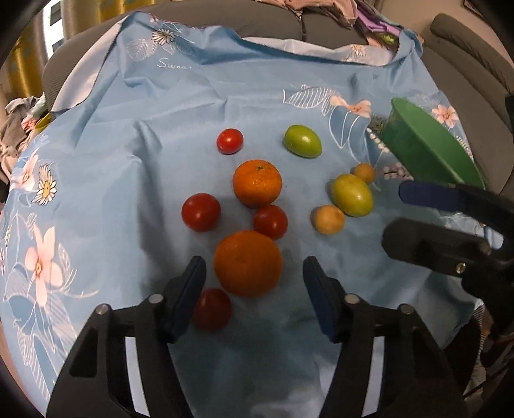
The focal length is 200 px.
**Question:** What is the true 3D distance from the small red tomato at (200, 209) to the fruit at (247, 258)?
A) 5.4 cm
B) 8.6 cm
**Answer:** A)

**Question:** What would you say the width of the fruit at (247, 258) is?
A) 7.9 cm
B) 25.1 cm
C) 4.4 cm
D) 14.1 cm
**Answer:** C)

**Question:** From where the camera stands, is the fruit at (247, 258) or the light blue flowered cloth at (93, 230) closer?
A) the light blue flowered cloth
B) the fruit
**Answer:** B)

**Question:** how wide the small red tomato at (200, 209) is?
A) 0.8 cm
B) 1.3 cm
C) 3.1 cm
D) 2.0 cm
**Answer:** C)

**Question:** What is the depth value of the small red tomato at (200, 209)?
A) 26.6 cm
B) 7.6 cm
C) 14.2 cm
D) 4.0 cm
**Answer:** C)

